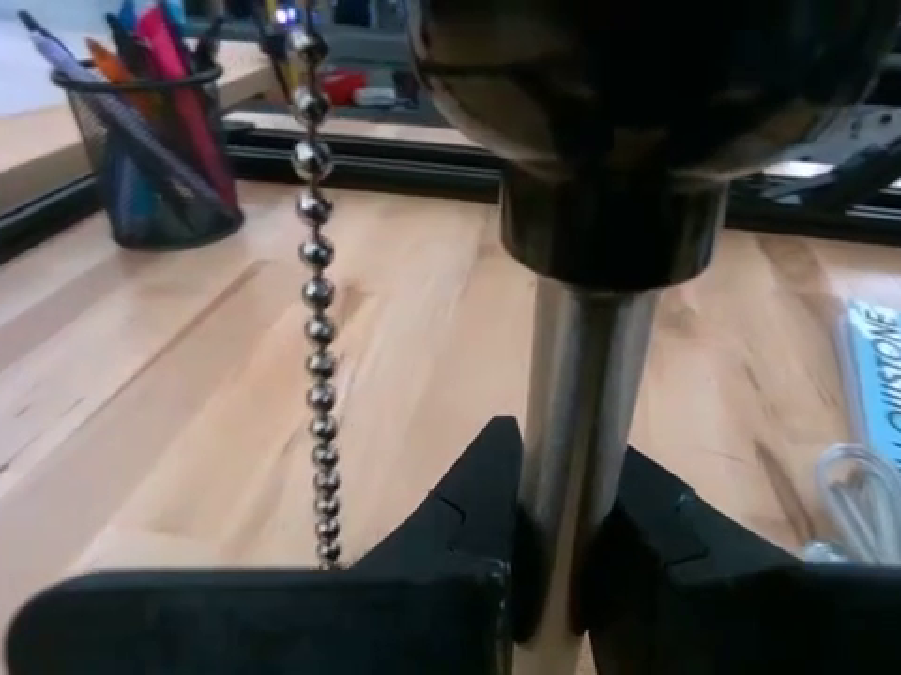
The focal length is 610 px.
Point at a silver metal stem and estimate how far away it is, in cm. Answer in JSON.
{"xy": [592, 329], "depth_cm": 6.5}
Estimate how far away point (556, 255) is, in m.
0.06
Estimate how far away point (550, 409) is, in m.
0.07
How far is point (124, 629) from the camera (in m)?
0.04
